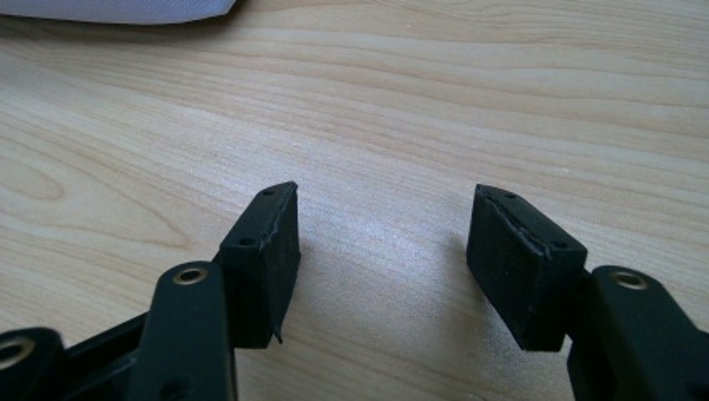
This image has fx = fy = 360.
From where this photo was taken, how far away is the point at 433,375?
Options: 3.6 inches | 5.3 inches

3.6 inches

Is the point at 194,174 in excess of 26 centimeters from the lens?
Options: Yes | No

No

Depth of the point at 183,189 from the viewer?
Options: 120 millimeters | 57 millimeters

120 millimeters

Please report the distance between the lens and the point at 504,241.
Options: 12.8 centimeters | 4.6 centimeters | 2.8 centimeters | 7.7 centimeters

7.7 centimeters

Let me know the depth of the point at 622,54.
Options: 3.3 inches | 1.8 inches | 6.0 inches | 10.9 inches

6.0 inches

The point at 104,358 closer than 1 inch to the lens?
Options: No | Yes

No

